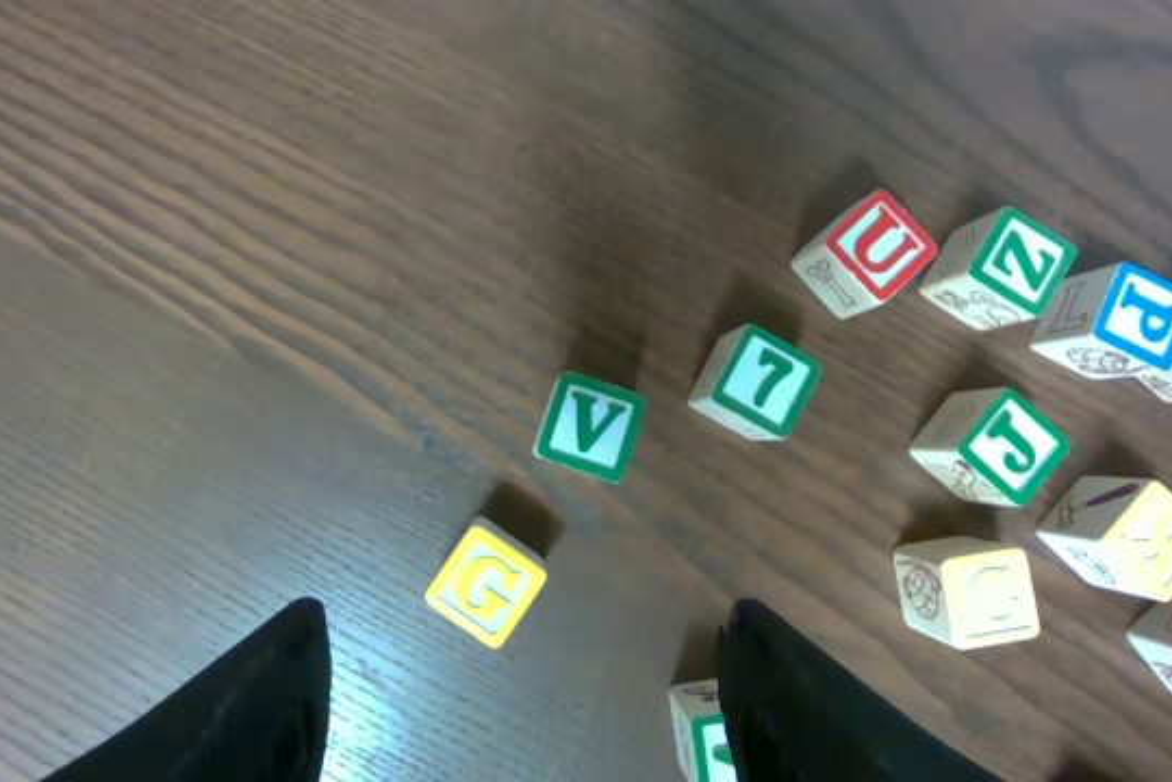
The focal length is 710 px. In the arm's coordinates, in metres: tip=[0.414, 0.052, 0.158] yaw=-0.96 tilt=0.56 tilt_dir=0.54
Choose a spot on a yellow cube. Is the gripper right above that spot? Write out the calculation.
Yellow cube: pixel (493, 576)
Going straight down, the gripper lands at: (496, 537)
Error right in the picture ≈ -0.001 m
Error up in the picture ≈ -0.013 m
Picture right, in the arm's axes = (cos(yaw), sin(yaw)) = (cos(-0.96), sin(-0.96)) = (0.574, -0.819)
Picture up, in the arm's axes = (-sin(yaw), cos(yaw)) = (0.819, 0.574)
Move = error right * picture right + error up * picture up = -0.001 * (0.574, -0.819) + (-0.013) * (0.819, 0.574) = (-0.011, -0.007) m
New position = tip + move = (0.414, 0.052) + (-0.011, -0.007) = (0.403, 0.045) m
Distance to move = sqrt((-0.011)^2 + (-0.007)^2) = 0.013 m
Lined up (within 0.02 m)? 0.013 < 0.02, so yes
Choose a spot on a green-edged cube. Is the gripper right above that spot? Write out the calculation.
Green-edged cube: pixel (593, 413)
Going straight down, the gripper lands at: (496, 537)
Error right in the picture ≈ 0.032 m
Error up in the picture ≈ 0.040 m
Picture right, in the arm's axes = (cos(yaw), sin(yaw)) = (cos(-0.96), sin(-0.96)) = (0.574, -0.819)
Picture up, in the arm's axes = (-sin(yaw), cos(yaw)) = (0.819, 0.574)
Move = error right * picture right + error up * picture up = 0.032 * (0.574, -0.819) + 0.040 * (0.819, 0.574) = (0.051, -0.003) m
New position = tip + move = (0.414, 0.052) + (0.051, -0.003) = (0.465, 0.049) m
Distance to move = sqrt(0.051^2 + (-0.003)^2) = 0.051 m
Lined up (within 0.02 m)? 0.051 >= 0.02, so no
